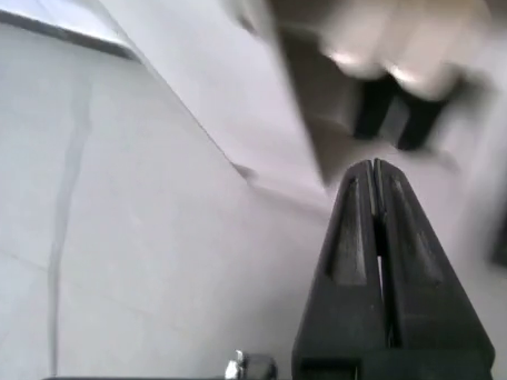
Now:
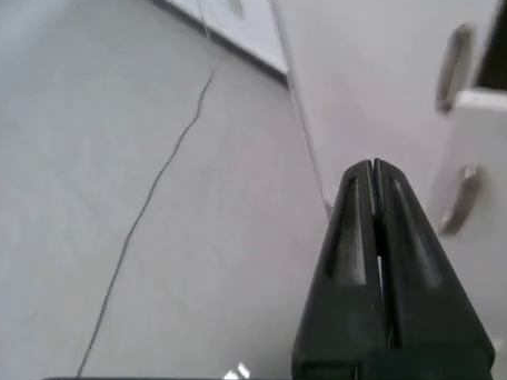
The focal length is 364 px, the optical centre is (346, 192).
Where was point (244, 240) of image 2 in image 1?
[174, 230]
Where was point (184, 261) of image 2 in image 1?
[120, 268]
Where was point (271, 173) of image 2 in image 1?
[182, 160]
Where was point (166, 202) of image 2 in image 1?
[83, 219]
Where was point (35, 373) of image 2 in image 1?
out of view
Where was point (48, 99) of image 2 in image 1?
out of view
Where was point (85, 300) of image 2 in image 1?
[29, 338]
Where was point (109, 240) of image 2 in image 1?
[35, 274]
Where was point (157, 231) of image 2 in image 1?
[83, 249]
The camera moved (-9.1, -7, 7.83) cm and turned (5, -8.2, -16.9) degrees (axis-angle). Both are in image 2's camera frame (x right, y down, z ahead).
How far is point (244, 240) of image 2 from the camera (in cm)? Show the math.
Match in image 1: (174, 230)
Lens distortion: small
Without the rotation = (174, 230) rotated by (-5, 8.2, 16.9) degrees = (225, 217)
Shift in y = 217 − 240 = -23 px
Pixels from centre = 217 − 192 = 25 px
Depth = (focal length × move down − pixels from centre × move ahead) / shift = (364 × (-7) − 25 × 7.83) / (-23) = (-2548 − 195.75) / (-23) = -2743.75 / (-23) = 119.3 cm
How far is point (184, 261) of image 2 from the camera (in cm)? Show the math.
Match in image 1: (120, 268)
Lens distortion: small
Without the rotation = (120, 268) rotated by (-5, 8.2, 16.9) degrees = (168, 236)
Shift in y = 236 − 261 = -25 px
Pixels from centre = 236 − 192 = 44 px
Depth = (focal length × move down − pixels from centre × move ahead) / shift = (364 × (-7) − 44 × 7.83) / (-25) = (-2548 − 344.52) / (-25) = -2892.52 / (-25) = 115.7 cm
